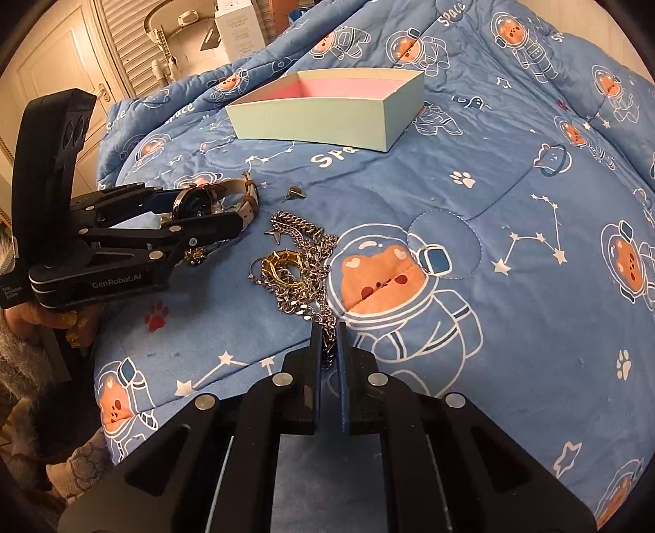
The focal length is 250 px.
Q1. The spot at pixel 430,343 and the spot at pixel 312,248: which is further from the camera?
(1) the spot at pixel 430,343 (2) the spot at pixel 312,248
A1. 2

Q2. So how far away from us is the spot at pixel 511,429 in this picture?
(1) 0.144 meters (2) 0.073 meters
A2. 2

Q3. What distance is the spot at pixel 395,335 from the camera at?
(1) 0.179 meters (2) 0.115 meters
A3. 2

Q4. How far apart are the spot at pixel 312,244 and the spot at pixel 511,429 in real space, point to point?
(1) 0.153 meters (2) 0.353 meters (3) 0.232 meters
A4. 1

